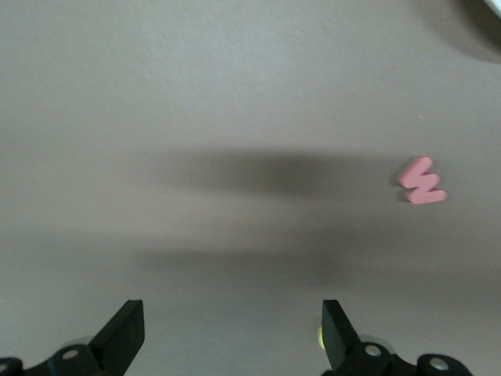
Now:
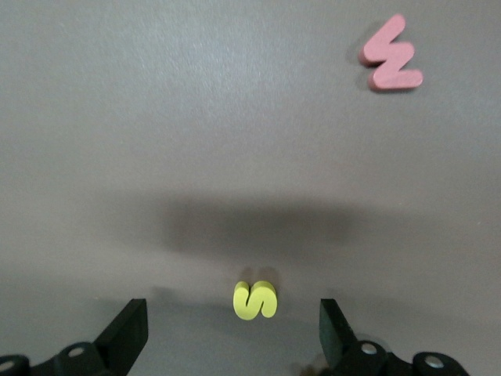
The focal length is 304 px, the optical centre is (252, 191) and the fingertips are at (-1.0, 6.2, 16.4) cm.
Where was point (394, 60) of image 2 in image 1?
[424, 186]
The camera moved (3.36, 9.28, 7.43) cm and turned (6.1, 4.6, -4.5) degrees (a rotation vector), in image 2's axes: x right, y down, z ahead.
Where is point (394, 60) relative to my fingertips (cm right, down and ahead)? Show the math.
In image 1: (424, 186)
Lens distortion: small
Without the rotation = (424, 186) rotated by (-6.1, -4.6, 4.5) degrees = (393, 230)
Disparity in y = 230 - 60 = 170 px
Pixels from centre = 230 - 191 = 39 px
Depth = (focal length * move down - pixels from centre * move ahead) / disparity = (304 * 9.28 - 39 * 7.43) / 170 = (2821.12 - 289.77) / 170 = 2531.35 / 170 = 14.9 cm
Right of the camera = (x - centre x) * depth / focal length = (394 - 252) * 14.9 / 304 = 7.0 cm
Down from the camera = (y - centre y) * depth / focal length = (60 - 191) * 14.9 / 304 = -6.4 cm
Offset = (right, down, depth) - fingertips = (7.0, -6.4, 14.9) - (-1.0, 6.2, 16.4) = (8.0, -12.6, -1.5) cm
If I closed now, would that point be between the fingertips? no
